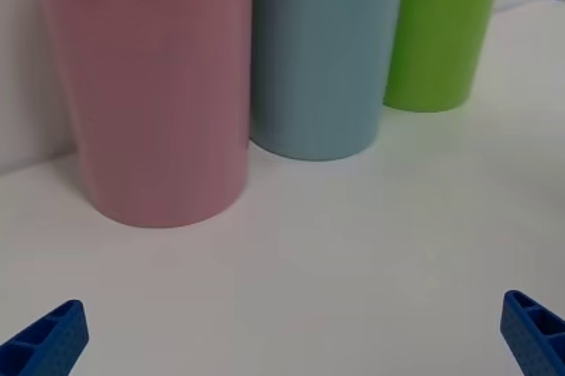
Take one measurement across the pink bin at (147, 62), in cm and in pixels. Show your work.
Physical size ≈ 14.8 cm
Edge pixels: (58, 70), (250, 70)
Size in the image = 250 − 58 = 192 px
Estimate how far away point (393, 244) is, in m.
0.467
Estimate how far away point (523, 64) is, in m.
0.793
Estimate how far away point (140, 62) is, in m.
0.385
